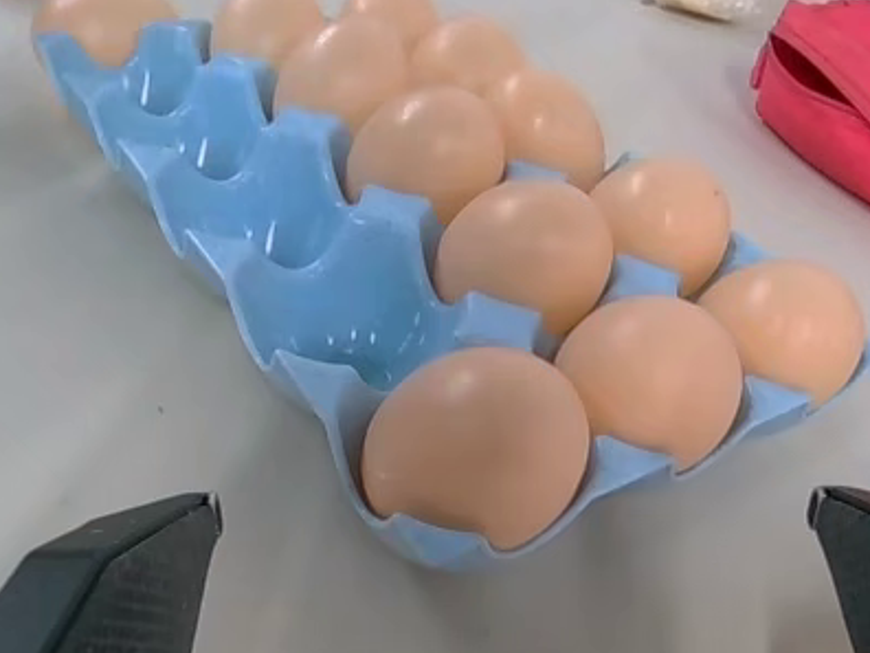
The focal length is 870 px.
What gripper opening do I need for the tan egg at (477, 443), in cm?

Roughly 4.1 cm.

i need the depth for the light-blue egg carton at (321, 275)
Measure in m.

Roughly 0.214 m.

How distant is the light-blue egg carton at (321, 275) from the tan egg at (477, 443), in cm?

Roughly 8.1 cm.

